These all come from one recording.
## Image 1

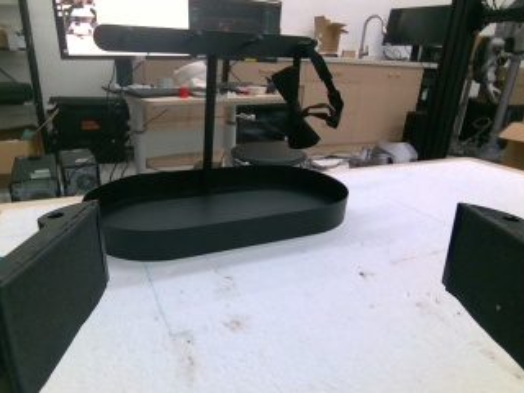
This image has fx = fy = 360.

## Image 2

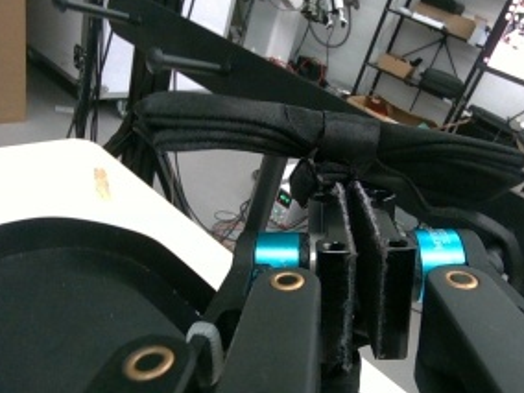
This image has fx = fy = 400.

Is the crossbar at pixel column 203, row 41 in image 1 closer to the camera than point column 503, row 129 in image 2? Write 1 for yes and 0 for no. 1
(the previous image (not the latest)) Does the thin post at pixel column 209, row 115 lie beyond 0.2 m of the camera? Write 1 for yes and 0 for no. 1
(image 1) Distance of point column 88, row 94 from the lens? 2.75 m
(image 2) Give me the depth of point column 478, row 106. 2.50 m
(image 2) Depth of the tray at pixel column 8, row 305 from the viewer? 0.26 m
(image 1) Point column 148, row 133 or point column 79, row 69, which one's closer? point column 148, row 133
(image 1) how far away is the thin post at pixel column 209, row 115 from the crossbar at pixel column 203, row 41 0.08 m
